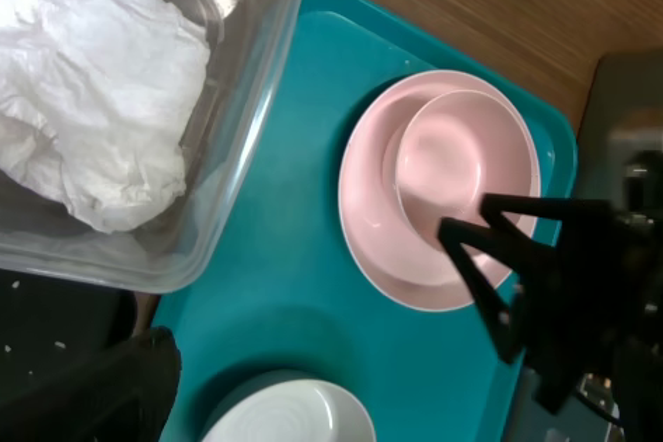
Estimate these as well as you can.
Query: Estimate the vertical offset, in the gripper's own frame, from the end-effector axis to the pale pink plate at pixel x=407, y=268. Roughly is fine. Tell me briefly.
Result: You'd move 6 in down.
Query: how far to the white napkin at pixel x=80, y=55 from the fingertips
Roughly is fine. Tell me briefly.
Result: 9 in.
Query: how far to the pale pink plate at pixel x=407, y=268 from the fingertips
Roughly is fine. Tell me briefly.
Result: 11 in.
